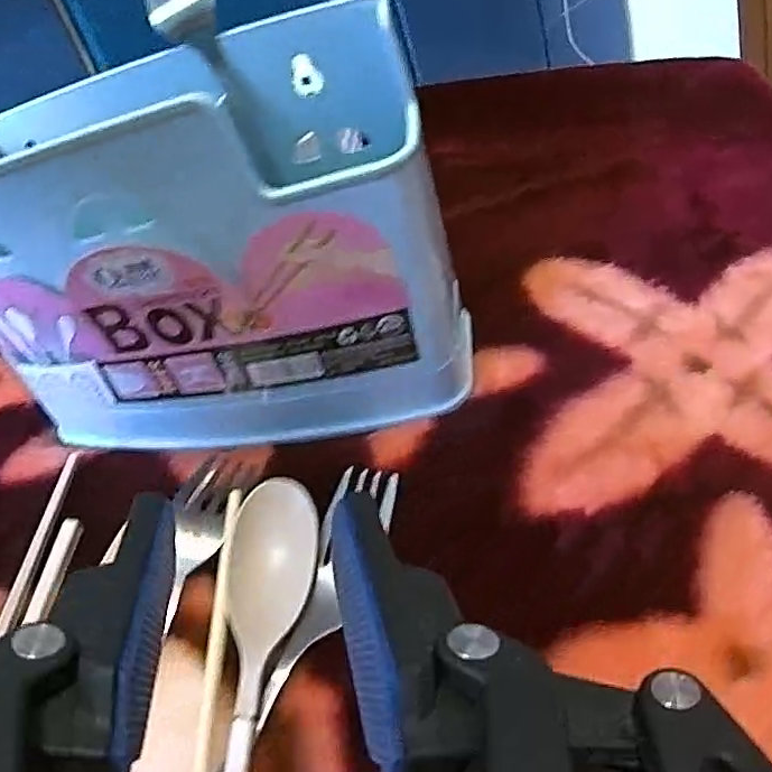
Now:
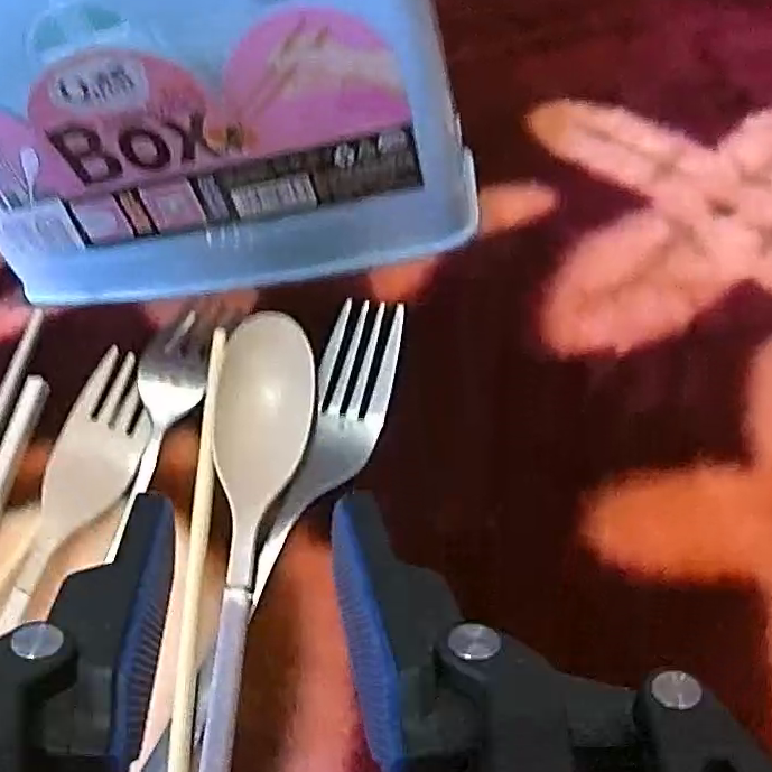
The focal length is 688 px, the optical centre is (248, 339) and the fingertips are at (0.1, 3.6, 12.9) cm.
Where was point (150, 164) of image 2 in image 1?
[175, 339]
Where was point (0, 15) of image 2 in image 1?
[39, 201]
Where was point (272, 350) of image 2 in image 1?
[280, 514]
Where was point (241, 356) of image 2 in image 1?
[253, 519]
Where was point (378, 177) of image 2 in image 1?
[378, 352]
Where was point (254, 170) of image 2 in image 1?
[268, 347]
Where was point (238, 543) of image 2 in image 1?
[245, 681]
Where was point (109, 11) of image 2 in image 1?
[138, 209]
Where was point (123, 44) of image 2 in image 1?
[151, 240]
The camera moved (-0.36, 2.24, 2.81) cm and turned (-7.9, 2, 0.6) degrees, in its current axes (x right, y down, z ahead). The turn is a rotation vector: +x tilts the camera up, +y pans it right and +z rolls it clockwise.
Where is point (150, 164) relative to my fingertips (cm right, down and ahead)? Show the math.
Same point in image 1: (175, 339)
Lens distortion: too large to triangulate
Estimated depth ≈ 21.1 cm
Right of the camera ≈ -3.1 cm
Down from the camera ≈ -5.5 cm
Offset = (right, down, depth) − fingertips = (-3.1, -5.5, 21.1) − (0.1, 3.6, 12.9) = (-3.2, -9.1, 8.2) cm
Would closing now pinch that exact spot? no
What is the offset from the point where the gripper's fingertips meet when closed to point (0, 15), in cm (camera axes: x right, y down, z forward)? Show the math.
Same point in image 1: (39, 201)
Lens distortion: too large to triangulate
Estimated depth ≈ 17.6 cm
Right of the camera ≈ -7.3 cm
Down from the camera ≈ -9.5 cm
Offset = (right, down, depth) − fingertips = (-7.3, -9.5, 17.6) − (0.1, 3.6, 12.9) = (-7.4, -13.1, 4.7) cm
Would closing now pinch that exact spot? no
